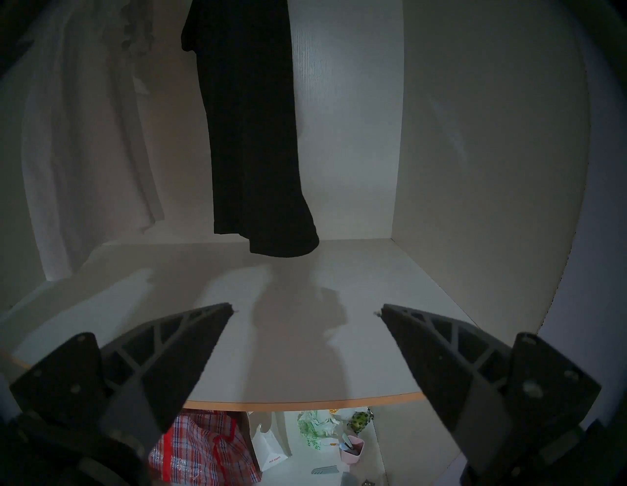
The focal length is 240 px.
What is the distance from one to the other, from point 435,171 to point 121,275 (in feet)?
2.588

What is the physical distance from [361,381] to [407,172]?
53.4 centimetres

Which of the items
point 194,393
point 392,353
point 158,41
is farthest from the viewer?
point 158,41

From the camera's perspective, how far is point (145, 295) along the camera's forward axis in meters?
0.475

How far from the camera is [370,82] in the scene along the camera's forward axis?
0.591 meters

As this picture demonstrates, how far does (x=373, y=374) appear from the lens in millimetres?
303

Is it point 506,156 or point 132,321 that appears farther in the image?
point 132,321

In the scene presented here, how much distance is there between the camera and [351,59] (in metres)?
0.566

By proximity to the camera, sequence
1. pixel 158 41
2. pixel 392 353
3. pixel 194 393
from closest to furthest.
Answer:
pixel 194 393 < pixel 392 353 < pixel 158 41

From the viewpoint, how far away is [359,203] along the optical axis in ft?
2.348

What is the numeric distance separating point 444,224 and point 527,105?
27.1 centimetres

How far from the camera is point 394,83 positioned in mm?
595

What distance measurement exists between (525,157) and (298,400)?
0.428 meters

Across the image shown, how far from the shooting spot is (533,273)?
0.874 ft

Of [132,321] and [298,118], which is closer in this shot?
[132,321]

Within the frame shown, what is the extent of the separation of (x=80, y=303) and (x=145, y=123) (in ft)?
1.624

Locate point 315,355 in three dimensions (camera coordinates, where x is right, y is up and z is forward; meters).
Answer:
(0.009, -0.166, 0.338)

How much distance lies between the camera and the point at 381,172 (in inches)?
26.92

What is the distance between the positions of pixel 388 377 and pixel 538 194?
1.007 ft

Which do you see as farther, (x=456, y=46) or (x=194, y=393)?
(x=456, y=46)

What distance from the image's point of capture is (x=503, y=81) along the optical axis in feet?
0.918

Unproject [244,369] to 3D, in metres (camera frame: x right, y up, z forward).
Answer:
(-0.089, -0.176, 0.313)

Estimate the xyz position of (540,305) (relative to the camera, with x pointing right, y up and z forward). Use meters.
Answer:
(0.296, -0.083, 0.251)
